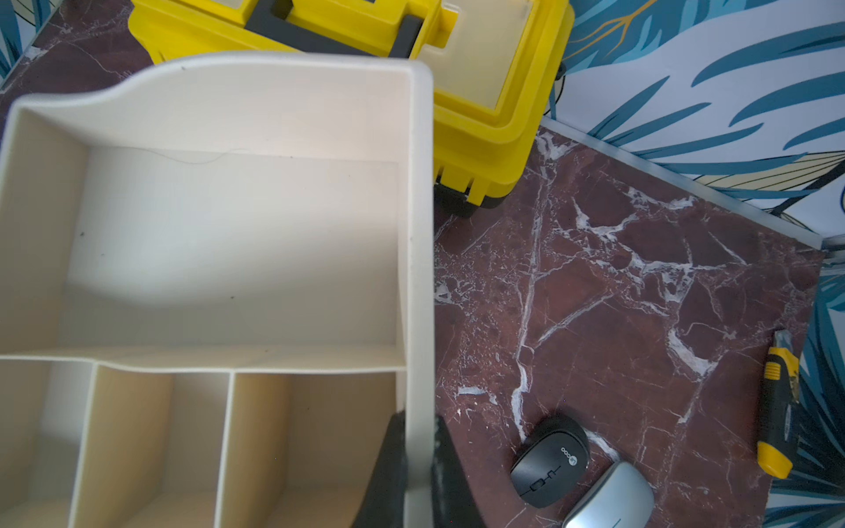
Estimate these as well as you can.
### How long is the black mouse please?
[A] 6 inches
[B] 4 inches
[B]

### The black mouse seen at column 550, row 466 and the organizer seen at column 218, row 306: distance?
[A] 14 inches
[B] 6 inches
[C] 9 inches
[D] 4 inches
[A]

### How far is the black mouse from where the picture was taken?
[A] 13 inches
[B] 7 inches
[A]

